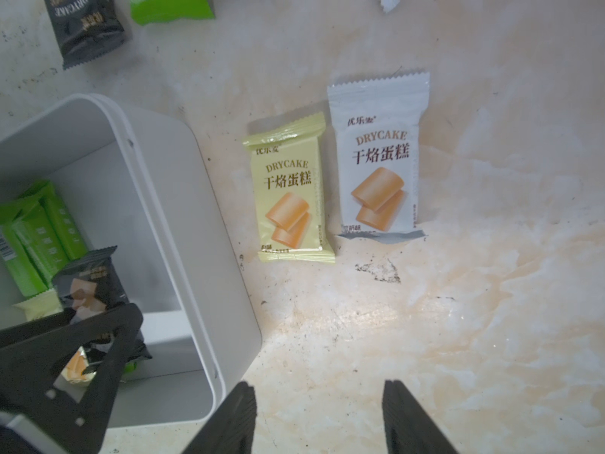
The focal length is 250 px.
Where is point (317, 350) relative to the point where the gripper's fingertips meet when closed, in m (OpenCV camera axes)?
(0.004, 0.034, 0.097)

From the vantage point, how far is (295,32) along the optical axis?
156mm

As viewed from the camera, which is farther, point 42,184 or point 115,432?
point 115,432

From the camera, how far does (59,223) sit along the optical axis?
0.215m

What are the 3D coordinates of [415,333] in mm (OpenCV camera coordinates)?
(77, 68, 166)

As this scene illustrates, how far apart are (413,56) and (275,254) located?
0.135 meters

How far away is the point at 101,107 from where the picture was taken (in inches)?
5.33

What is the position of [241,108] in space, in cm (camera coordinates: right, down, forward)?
(-4.0, -7.2, 17.4)

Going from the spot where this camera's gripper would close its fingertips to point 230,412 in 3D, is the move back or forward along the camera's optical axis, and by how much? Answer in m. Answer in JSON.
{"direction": "back", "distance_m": 0.019}

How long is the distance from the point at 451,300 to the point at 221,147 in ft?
0.595

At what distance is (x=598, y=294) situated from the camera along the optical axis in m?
0.131

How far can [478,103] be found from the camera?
135 millimetres

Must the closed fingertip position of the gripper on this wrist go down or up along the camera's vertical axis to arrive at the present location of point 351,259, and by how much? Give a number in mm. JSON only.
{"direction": "up", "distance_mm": 33}

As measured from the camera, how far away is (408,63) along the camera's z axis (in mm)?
141

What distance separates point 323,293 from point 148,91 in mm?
182

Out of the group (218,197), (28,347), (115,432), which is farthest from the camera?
(115,432)

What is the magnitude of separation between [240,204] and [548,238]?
193 mm

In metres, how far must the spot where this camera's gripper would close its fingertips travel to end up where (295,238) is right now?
0.085

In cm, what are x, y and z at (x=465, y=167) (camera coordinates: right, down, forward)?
(9.4, -3.2, 14.1)

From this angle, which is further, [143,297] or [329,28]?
[143,297]

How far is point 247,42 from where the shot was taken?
16.5cm

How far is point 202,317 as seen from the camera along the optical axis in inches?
5.97

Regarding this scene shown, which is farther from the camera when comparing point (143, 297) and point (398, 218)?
point (143, 297)

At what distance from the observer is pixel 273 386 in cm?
20.8

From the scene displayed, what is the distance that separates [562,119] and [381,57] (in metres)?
0.100

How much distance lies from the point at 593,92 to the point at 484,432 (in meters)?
0.202

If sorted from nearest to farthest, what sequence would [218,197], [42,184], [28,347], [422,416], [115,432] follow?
1. [422,416]
2. [28,347]
3. [218,197]
4. [42,184]
5. [115,432]
